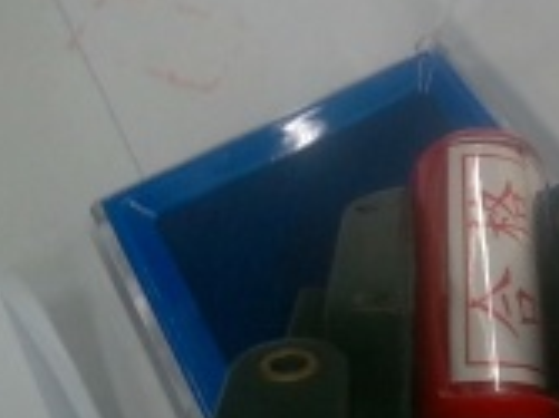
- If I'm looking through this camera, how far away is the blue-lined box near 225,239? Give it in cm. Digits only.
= 15.2
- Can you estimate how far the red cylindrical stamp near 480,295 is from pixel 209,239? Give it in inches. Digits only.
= 3.0
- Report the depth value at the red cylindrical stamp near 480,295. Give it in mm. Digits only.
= 85
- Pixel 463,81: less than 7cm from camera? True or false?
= False
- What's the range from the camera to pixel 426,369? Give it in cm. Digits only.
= 8.4
